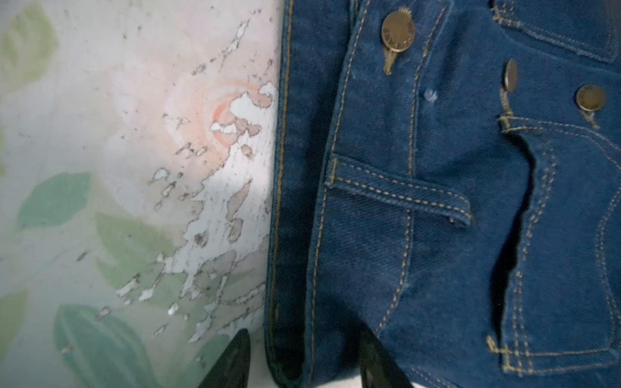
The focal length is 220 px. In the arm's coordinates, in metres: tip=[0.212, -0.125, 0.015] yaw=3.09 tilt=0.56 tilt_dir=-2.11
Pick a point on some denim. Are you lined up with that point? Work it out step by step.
Denim: pixel (447, 220)
Spot straight below the gripper: (297, 331)
Error right in the image ≈ 0.067 m
Error up in the image ≈ 0.047 m
Image right, in the arm's axes = (cos(yaw), sin(yaw)) = (cos(3.09), sin(3.09)) = (-0.999, 0.052)
Image up, in the arm's axes = (-sin(yaw), cos(yaw)) = (-0.052, -0.999)
Move = error right × image right + error up × image up = 0.067 × (-0.999, 0.052) + 0.047 × (-0.052, -0.999) = (-0.069, -0.043) m
Goal = tip + move = (0.212, -0.125) + (-0.069, -0.043) = (0.143, -0.168) m
Length of the move = √((-0.069)² + (-0.043)²) = 0.081 m
Lined up (within 0.02 m)? 0.081 ≥ 0.02, so no
